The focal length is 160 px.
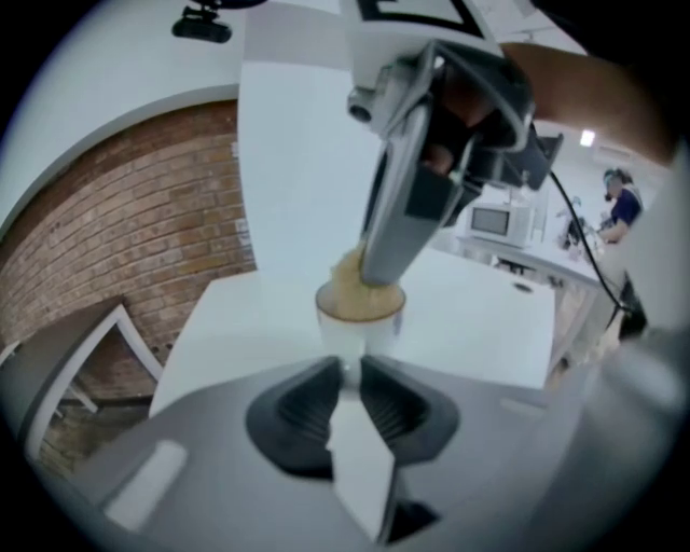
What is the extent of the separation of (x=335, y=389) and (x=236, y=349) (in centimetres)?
17.3

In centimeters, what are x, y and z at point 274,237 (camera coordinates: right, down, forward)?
(-22.1, -11.7, 46.3)

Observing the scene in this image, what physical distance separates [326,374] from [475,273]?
1.603ft

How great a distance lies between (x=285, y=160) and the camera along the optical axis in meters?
0.398

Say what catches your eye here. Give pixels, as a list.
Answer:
- microwave (501, 220)

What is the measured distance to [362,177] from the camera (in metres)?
0.522

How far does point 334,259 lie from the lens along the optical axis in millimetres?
542

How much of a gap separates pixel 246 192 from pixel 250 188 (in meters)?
0.017

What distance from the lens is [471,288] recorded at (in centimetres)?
31.8

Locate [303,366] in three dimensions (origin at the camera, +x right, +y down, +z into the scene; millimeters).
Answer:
(-27, 55, 90)

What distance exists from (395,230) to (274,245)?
0.474 meters

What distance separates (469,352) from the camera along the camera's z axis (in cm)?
17.4

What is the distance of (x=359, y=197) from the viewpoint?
545mm

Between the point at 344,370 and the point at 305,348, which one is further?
the point at 305,348

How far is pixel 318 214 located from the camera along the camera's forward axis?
50.0cm

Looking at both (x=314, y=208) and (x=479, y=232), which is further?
(x=479, y=232)

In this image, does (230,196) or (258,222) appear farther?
(230,196)

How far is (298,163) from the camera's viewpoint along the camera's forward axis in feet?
1.368
